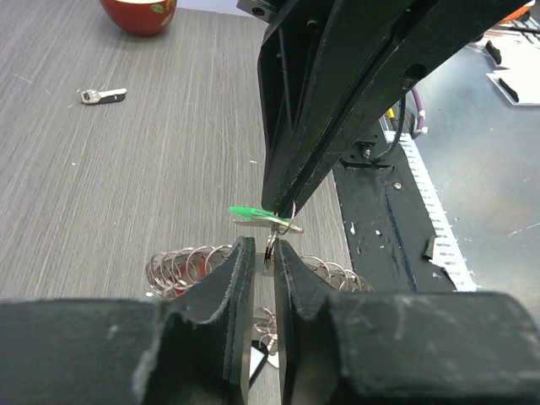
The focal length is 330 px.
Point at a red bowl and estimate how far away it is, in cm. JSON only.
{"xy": [143, 17], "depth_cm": 45.7}
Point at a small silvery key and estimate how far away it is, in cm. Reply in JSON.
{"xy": [89, 96], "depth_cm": 40.4}
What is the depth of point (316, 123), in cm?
12.5
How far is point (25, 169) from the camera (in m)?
0.336
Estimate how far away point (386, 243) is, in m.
0.350
